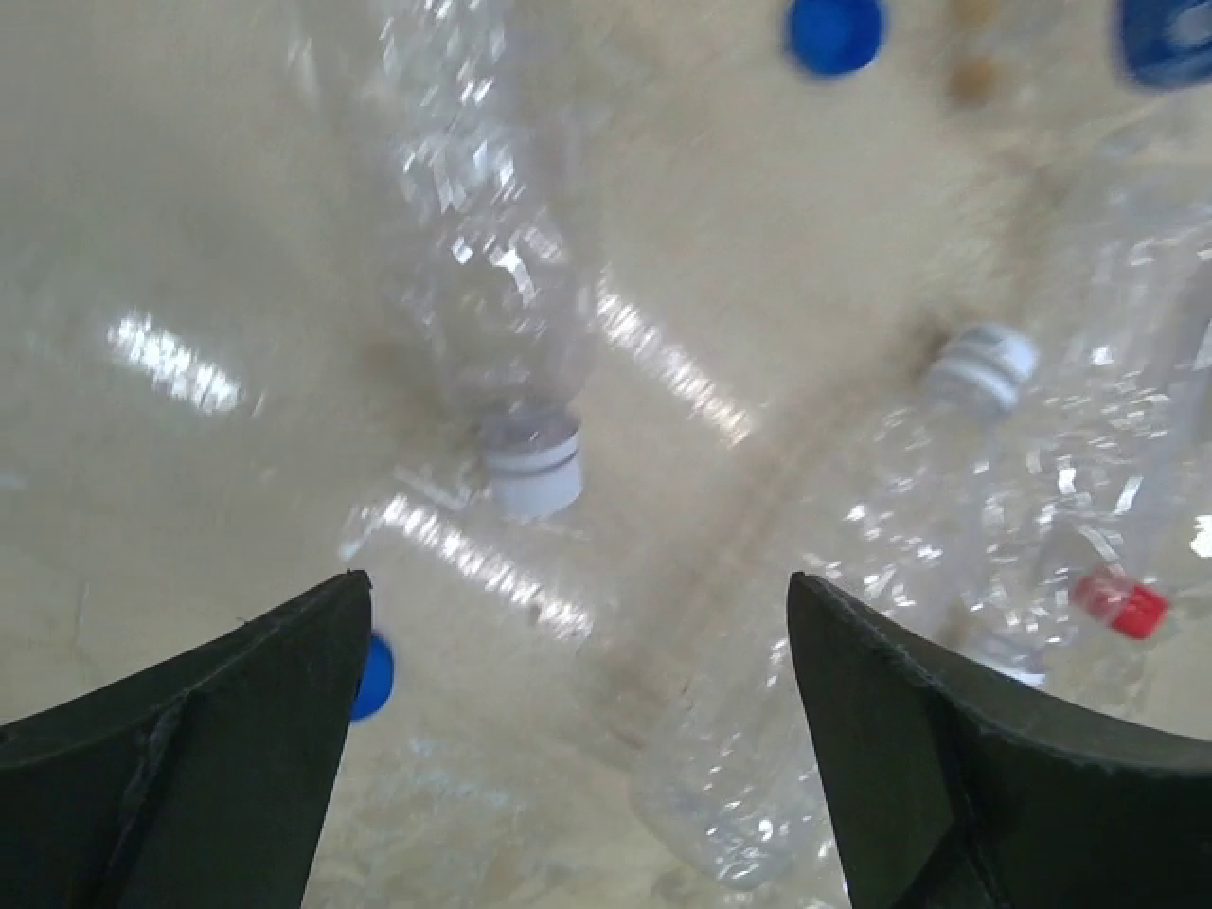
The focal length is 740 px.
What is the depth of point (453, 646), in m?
0.263
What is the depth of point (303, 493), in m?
0.234
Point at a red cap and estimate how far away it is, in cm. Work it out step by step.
Location: (1118, 601)
Opposite edges: (1108, 621), (1132, 580)
Apparent size = √((1132 − 1108)² + (621 − 580)²) = 48 px
Physical size ≈ 1.9 cm
Depth = focal length × physical size ÷ apparent size = 740 × 1.9 ÷ 48 = 29.3 cm
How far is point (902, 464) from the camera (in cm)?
28.6
